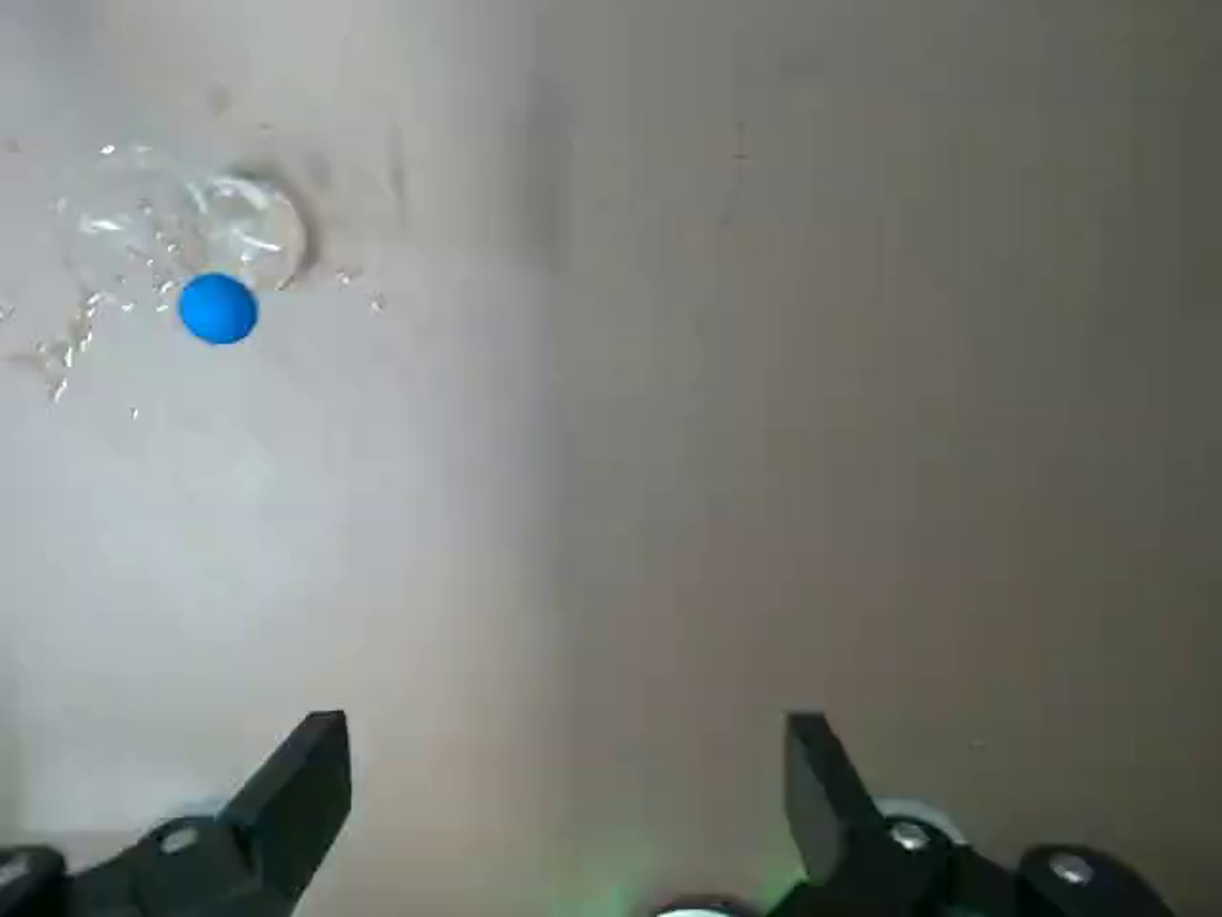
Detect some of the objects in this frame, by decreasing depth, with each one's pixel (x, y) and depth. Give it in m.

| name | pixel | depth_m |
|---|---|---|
| clear plastic cup | [136, 226] | 0.537 |
| blue ball | [216, 308] | 0.345 |

